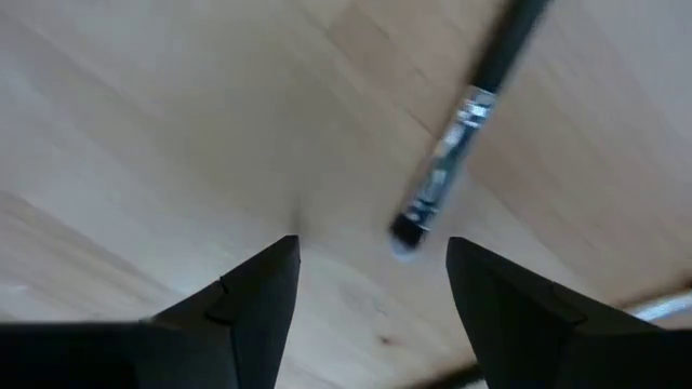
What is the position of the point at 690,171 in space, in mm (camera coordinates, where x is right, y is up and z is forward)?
(104, 6, 105)

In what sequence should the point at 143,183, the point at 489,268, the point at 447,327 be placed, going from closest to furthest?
the point at 489,268 → the point at 143,183 → the point at 447,327

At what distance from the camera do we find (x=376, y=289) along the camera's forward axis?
0.122m

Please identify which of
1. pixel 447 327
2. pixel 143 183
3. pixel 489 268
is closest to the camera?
pixel 489 268

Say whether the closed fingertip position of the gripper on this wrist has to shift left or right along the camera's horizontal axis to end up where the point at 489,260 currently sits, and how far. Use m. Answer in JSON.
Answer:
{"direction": "right", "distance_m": 0.025}

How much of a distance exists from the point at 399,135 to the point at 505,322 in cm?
5.4

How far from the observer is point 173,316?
60 mm

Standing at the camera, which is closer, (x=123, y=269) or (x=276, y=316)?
(x=276, y=316)

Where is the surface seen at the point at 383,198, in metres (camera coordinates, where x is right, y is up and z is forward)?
(0.012, -0.002, 0.107)

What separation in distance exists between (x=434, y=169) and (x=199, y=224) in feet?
0.243

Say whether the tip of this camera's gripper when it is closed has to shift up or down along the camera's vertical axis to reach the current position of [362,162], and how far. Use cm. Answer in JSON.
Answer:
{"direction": "up", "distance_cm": 2.7}

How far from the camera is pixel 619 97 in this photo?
96 mm

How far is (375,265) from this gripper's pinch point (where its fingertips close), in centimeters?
1.0

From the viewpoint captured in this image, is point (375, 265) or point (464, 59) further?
point (375, 265)

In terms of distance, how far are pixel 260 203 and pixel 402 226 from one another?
45 mm

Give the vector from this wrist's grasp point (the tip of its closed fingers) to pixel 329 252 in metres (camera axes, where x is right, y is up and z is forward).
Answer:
(-0.016, -0.001, 0.006)

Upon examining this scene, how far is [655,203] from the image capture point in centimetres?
10.9

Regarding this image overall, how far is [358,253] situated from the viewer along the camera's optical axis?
0.379ft

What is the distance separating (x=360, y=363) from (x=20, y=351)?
12.1 centimetres

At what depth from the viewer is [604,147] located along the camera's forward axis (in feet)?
0.333

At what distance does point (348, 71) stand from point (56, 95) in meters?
0.079

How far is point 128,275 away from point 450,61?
12.2 cm

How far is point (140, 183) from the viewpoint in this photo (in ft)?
0.342

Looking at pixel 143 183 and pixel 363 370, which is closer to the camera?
pixel 143 183

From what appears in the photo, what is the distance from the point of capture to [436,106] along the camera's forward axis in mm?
96

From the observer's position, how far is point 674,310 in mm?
125

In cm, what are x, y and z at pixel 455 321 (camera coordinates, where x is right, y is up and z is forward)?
(4.1, -4.8, 12.9)
